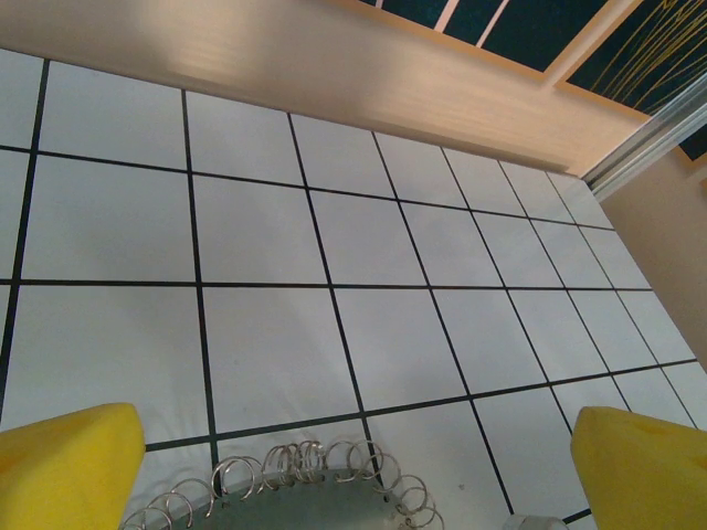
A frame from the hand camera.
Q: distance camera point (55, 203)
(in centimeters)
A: Depth: 27.8 cm.
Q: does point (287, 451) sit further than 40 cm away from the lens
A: nope
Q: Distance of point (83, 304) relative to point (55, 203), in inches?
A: Roughly 2.9 in.
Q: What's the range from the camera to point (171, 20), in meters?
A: I'd say 0.357 m.
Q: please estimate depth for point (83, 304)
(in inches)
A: 10.0 in from the camera.
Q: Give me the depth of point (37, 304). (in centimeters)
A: The camera is 24.2 cm from point (37, 304).
